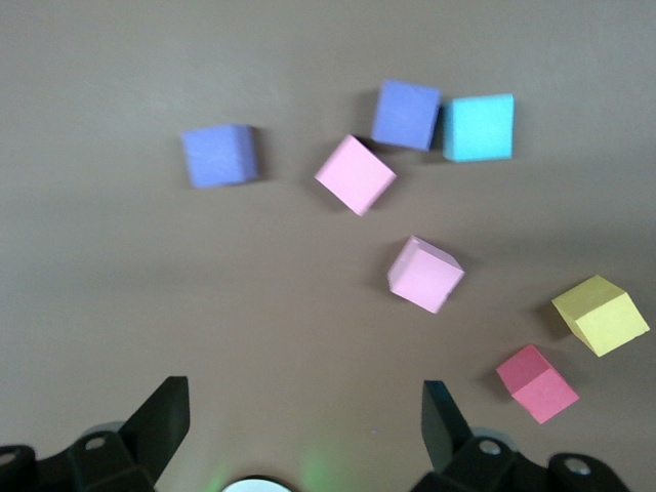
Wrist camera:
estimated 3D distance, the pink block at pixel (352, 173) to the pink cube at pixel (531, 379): 13 inches
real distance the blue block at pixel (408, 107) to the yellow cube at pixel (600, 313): 13 inches
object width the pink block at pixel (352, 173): 3 inches
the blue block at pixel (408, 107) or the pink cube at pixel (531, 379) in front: The blue block
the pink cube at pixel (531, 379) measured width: 2 inches
